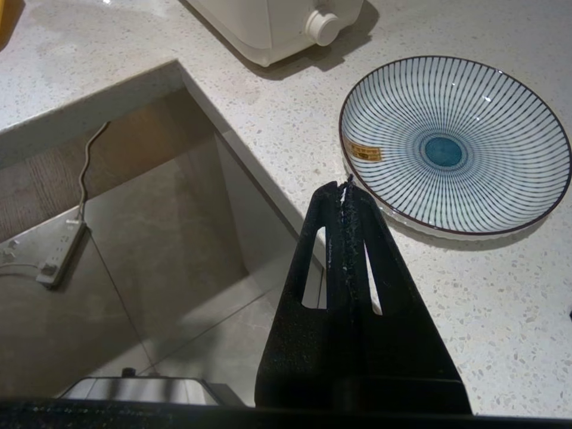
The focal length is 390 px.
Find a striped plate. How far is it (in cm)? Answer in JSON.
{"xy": [457, 145], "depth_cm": 32.9}
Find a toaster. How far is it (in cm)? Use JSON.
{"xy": [269, 27], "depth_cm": 32.1}
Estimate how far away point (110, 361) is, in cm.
105.0
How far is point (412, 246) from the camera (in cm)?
28.4
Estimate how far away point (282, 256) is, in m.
0.619
